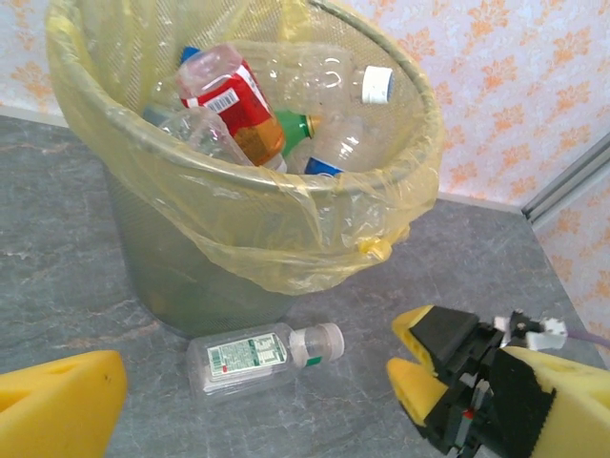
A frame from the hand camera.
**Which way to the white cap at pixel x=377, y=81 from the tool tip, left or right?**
Right, that's it.

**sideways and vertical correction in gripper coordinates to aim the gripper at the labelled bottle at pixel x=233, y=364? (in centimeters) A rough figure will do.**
Shift 7cm to the left and 19cm down.

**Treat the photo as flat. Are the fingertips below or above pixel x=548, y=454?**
The fingertips appear above pixel x=548, y=454 in the photo.

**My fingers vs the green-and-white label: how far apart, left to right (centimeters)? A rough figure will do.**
It comes to 4cm to the left.

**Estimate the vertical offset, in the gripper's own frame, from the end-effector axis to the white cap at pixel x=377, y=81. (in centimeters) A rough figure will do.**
Looks like 5cm up.

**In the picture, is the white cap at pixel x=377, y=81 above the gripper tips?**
Yes.

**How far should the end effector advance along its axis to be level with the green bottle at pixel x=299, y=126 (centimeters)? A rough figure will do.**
33cm from the fingertips.

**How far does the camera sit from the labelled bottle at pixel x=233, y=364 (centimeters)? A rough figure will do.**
Maybe 34cm.

